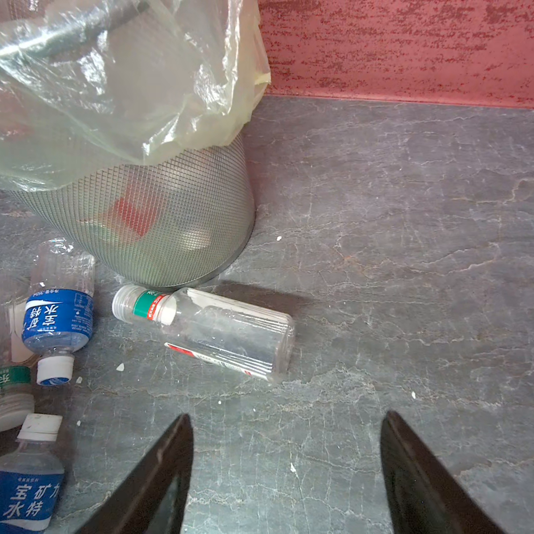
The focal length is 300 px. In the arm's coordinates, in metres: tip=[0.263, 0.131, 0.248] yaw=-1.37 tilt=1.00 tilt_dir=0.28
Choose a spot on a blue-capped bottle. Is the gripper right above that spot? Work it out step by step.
Blue-capped bottle: pixel (58, 310)
Spot straight below the gripper: (309, 441)
Gap right in the picture ≈ -0.260 m
Gap up in the picture ≈ 0.115 m
Picture right, in the arm's axes = (cos(yaw), sin(yaw)) = (cos(-1.37), sin(-1.37)) = (0.199, -0.980)
Picture up, in the arm's axes = (-sin(yaw), cos(yaw)) = (0.980, 0.199)
Move = gap right × picture right + gap up × picture up = -0.260 × (0.199, -0.980) + 0.115 × (0.980, 0.199) = (0.061, 0.278) m
Goal = tip + move = (0.263, 0.131) + (0.061, 0.278) = (0.324, 0.409) m
Distance to move = √(0.061² + 0.278²) = 0.285 m
Lined up (within 0.02 m)? 0.285 ≥ 0.02, so no
